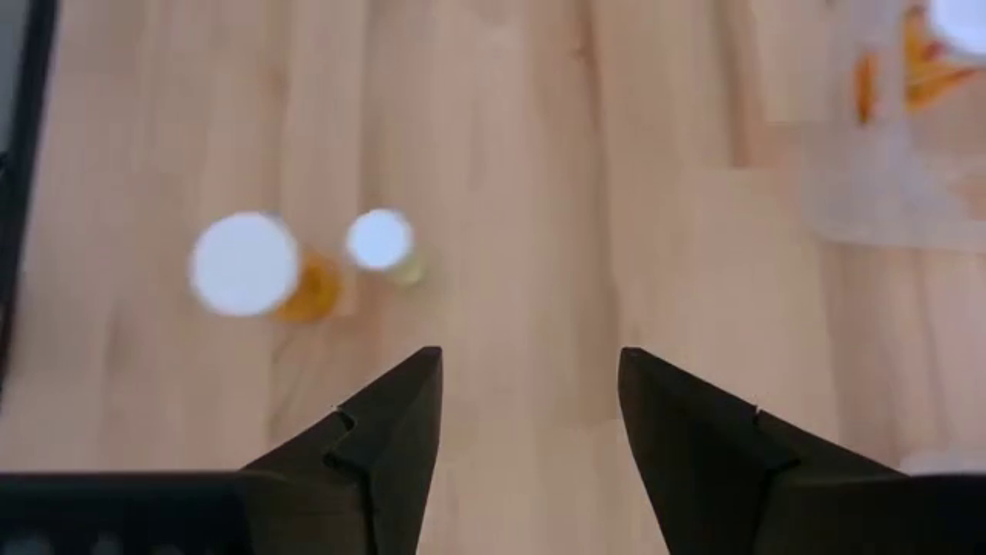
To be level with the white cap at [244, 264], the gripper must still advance 10.4 centimeters.
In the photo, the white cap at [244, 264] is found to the left of the gripper.
